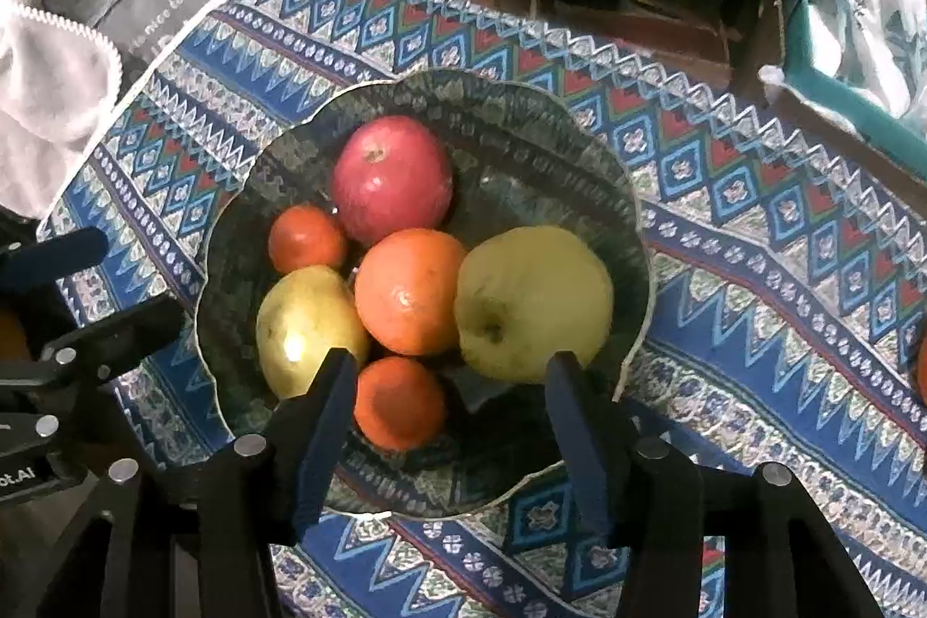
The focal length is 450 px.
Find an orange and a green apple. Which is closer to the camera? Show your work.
Orange: pixel (405, 280), depth: about 20.2 cm
Green apple: pixel (533, 293), depth: about 16.2 cm
Comparison: 16.2 < 20.2
Answer: green apple
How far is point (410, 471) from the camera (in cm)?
21.6
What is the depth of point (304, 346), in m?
0.196
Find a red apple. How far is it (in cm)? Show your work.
Position in the image: (393, 173)
Edges: (332, 194), (447, 160)
Size in the image = sqrt((447 - 332)^2 + (194 - 160)^2) = 120 px
Real size: about 6.5 cm
Distance = focal length * real size / size in the image = 450 * 6.5 / 120 = 24.4 cm
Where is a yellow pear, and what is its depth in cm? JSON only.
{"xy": [305, 316], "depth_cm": 20.1}
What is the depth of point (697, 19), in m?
0.557
